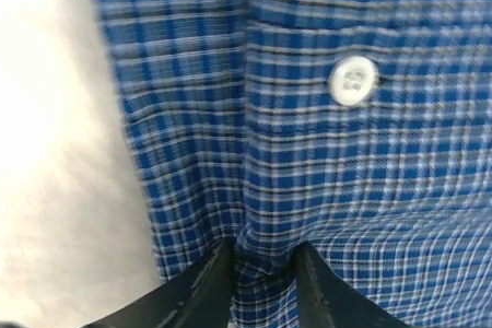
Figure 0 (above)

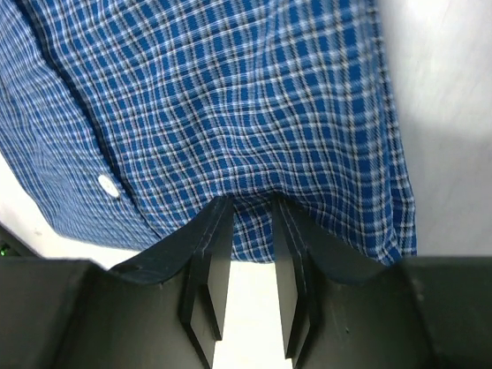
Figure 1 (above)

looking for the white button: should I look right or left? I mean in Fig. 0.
Right

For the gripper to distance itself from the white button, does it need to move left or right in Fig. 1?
Right

